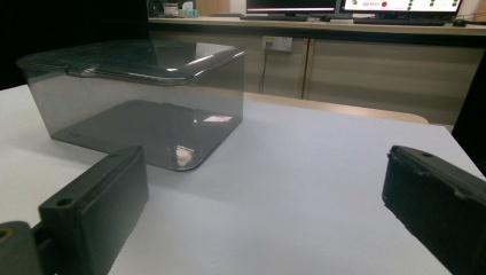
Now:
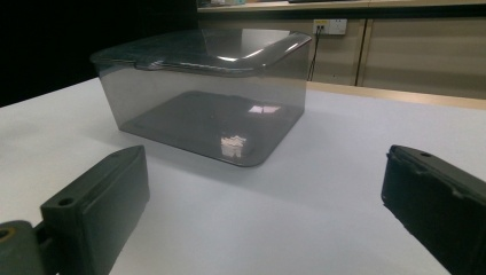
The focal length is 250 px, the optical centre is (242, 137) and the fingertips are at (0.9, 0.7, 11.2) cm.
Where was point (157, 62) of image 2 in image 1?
[91, 69]
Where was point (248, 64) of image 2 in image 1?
[181, 74]
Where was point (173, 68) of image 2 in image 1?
[108, 75]
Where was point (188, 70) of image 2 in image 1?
[122, 78]
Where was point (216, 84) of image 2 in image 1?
[149, 92]
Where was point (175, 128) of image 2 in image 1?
[112, 136]
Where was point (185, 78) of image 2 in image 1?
[120, 86]
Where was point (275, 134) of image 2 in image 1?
[212, 140]
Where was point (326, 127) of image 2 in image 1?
[260, 134]
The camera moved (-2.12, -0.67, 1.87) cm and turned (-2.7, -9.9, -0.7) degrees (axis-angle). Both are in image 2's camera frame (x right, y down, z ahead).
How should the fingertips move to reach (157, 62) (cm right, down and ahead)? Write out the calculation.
Match in image 1: (91, 69)
Lens distortion: small, but the parallax is too slight for a reliable depth
Estimated depth ≈ 24.2 cm
Right of the camera = (x - centre x) × depth / focal length = (157 - 242) × 24.2 / 250 = -8.2 cm
Down from the camera = (y - centre y) × depth / focal length = (62 - 137) × 24.2 / 250 = -7.3 cm
From the fingertips = (right, down, depth) - fingertips = (-8.2, -7.3, 24.2) - (0.9, 0.7, 11.2) = (-9.1, -8.0, 13.0) cm
Is that point where the fingertips would close? no
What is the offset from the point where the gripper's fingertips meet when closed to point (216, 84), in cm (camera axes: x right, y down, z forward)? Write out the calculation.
Match in image 1: (149, 92)
Lens distortion: small
Without the rotation = (149, 92) rotated by (2.7, 9.9, 0.7) degrees = (196, 81)
Parallax in x = 196 - 216 = -20 px
Pixels from centre = 196 - 242 = -46 px
Depth = (focal length × move right - pixels from centre × move ahead) / parallax = (250 × (-2.12) - (-46) × 1.87) / (-20) = (-530 - (-86.02)) / (-20) = -443.98 / (-20) = 22.2 cm
Right of the camera = (x - centre x) × depth / focal length = (216 - 242) × 22.2 / 250 = -2.3 cm
Down from the camera = (y - centre y) × depth / focal length = (84 - 137) × 22.2 / 250 = -4.7 cm
From the fingertips = (right, down, depth) - fingertips = (-2.3, -4.7, 22.2) - (0.9, 0.7, 11.2) = (-3.2, -5.4, 11.0) cm
Is that point where the fingertips would close? no
